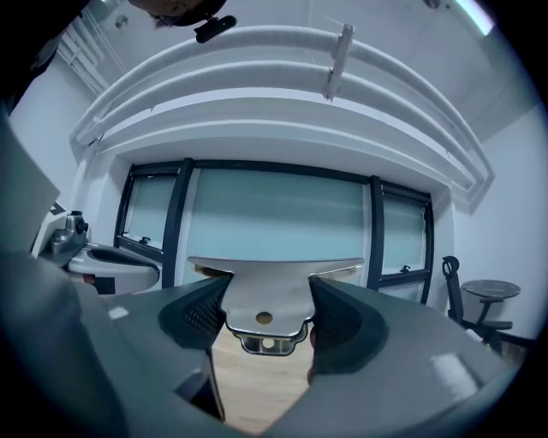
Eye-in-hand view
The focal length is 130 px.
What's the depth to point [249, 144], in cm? 77.8
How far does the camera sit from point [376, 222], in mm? 858
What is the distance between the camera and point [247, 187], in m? 1.022
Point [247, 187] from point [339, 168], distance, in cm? 75.3
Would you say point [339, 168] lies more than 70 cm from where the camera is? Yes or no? yes
